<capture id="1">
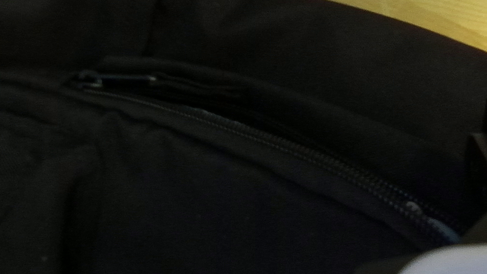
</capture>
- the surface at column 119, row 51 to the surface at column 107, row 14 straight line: 1.8 centimetres
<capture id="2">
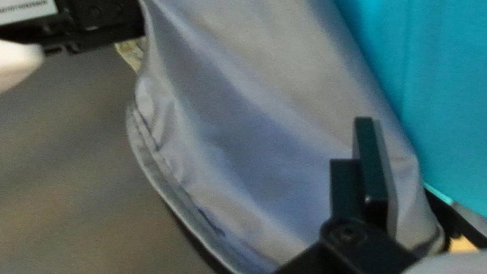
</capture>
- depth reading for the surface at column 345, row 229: 10.5 centimetres
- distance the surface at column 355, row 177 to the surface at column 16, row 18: 16.0 centimetres
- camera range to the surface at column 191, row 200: 26.7 centimetres
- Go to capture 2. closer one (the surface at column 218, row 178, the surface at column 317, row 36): the surface at column 317, row 36
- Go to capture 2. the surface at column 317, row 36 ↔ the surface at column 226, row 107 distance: 6.1 centimetres
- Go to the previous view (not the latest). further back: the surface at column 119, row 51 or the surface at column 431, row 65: the surface at column 119, row 51
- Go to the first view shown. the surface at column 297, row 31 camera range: 21.8 centimetres
